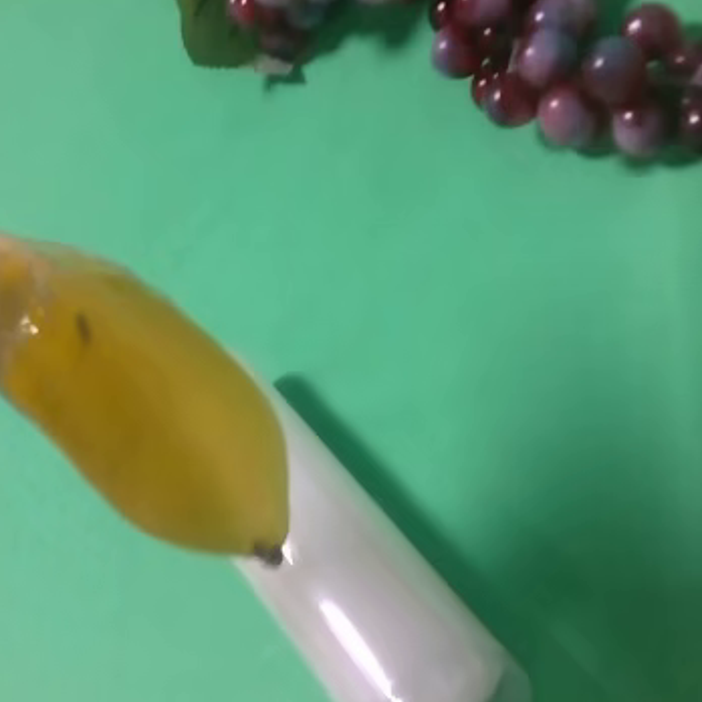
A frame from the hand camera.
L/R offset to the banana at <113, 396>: 2.8 centimeters to the left
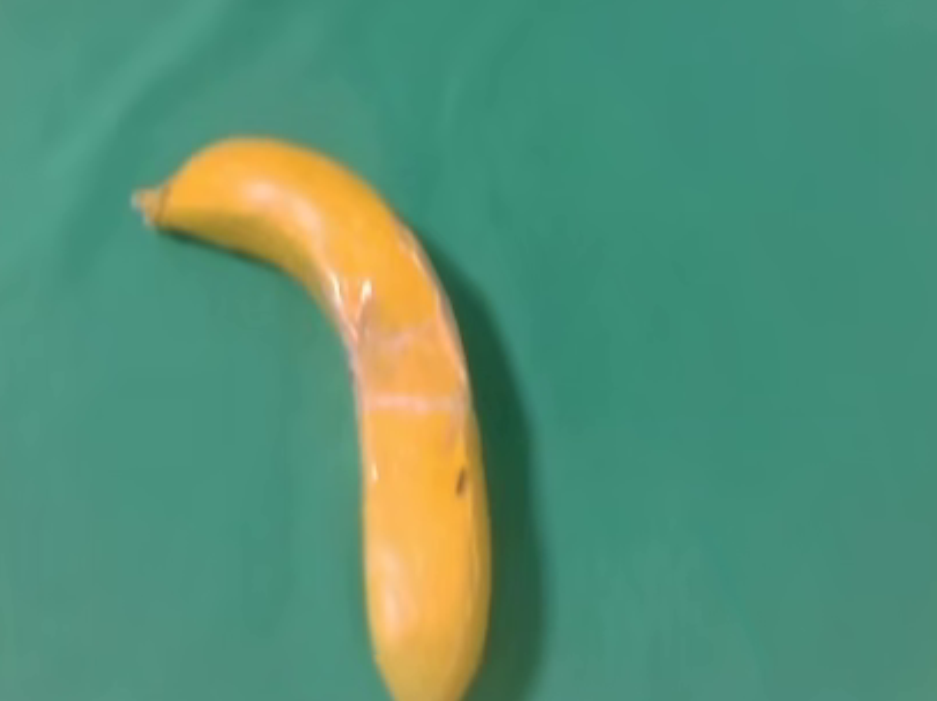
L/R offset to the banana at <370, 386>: 1.4 centimeters to the left
